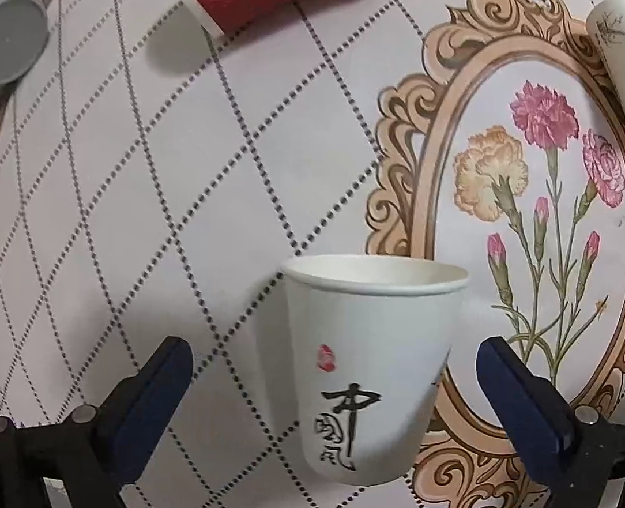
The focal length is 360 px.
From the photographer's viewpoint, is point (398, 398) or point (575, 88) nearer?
point (398, 398)

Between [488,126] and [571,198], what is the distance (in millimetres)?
66

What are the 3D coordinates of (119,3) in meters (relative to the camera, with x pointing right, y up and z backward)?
(-0.152, 0.187, -0.189)

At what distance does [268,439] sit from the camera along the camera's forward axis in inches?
6.99

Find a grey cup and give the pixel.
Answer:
(2, 30)

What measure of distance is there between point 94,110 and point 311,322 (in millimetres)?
199

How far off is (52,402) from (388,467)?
23.3cm

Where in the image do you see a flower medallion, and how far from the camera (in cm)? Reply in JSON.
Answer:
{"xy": [543, 203], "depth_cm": 16.6}

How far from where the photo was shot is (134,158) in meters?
0.185

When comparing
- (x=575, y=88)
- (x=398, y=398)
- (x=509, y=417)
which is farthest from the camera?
(x=575, y=88)

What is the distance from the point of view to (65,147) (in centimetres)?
19.0

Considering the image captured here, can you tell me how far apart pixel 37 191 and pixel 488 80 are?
303mm

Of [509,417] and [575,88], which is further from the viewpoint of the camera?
[575,88]

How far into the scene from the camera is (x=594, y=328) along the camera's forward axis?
0.163m

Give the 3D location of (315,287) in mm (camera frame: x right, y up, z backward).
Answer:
(1, -10, -111)

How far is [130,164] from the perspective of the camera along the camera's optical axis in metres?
0.185

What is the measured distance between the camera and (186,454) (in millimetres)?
182

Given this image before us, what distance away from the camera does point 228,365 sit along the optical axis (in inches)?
7.07

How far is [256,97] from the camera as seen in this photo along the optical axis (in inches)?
7.06
